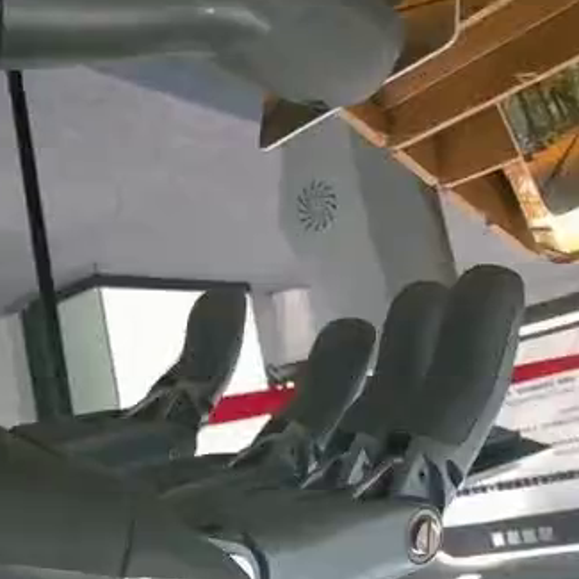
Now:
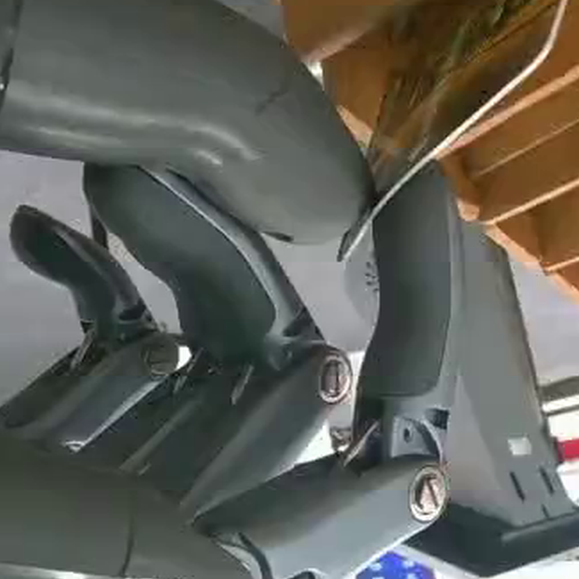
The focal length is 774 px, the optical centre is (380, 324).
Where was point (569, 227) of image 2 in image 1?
[461, 151]
